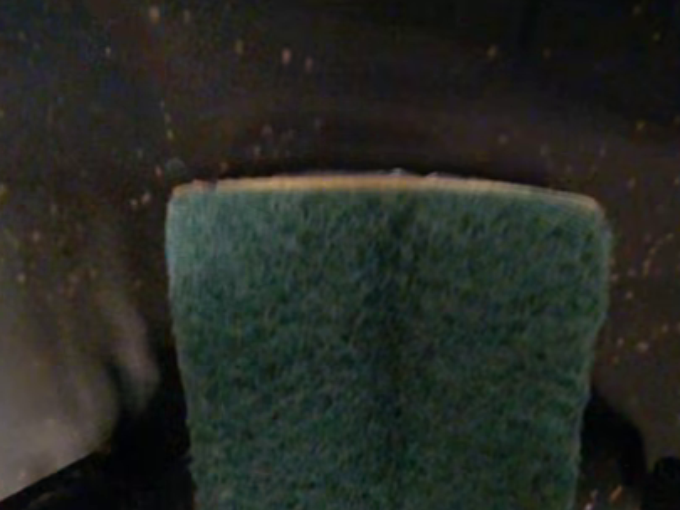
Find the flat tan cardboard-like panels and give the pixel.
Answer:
The camera can't see the flat tan cardboard-like panels from here.
